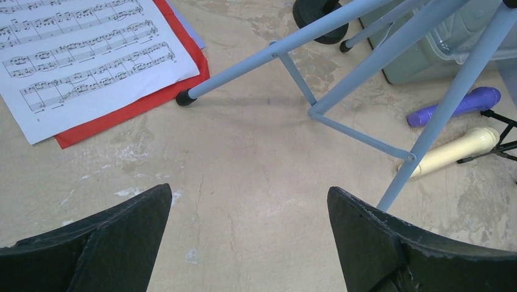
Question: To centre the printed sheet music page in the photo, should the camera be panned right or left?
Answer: Left

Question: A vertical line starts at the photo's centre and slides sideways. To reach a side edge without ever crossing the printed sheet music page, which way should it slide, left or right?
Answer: Right

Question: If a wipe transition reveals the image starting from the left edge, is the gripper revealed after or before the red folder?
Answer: After

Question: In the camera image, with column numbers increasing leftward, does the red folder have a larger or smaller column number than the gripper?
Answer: Larger

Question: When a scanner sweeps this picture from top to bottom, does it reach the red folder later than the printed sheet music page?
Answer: Yes

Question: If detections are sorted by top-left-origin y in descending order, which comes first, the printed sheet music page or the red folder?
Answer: The red folder

